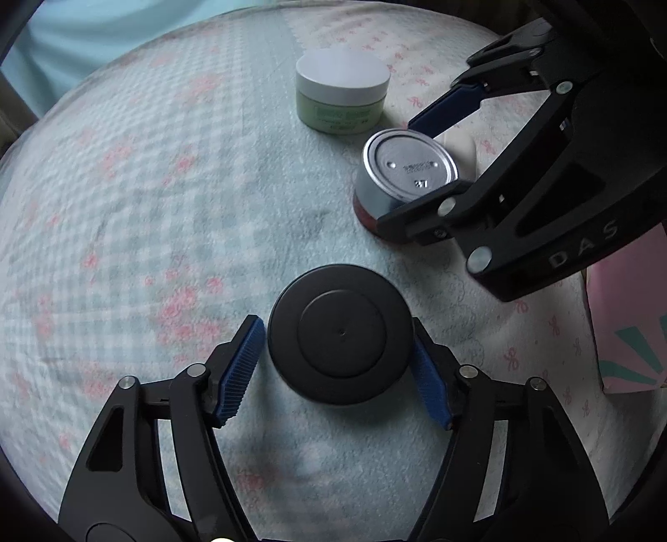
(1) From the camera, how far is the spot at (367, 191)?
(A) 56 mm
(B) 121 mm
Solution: B
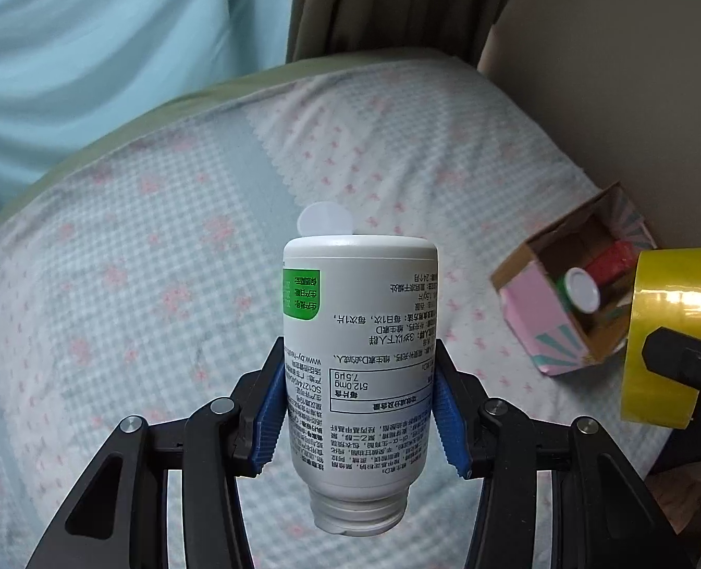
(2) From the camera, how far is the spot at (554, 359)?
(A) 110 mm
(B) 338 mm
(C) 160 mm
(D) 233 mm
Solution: B
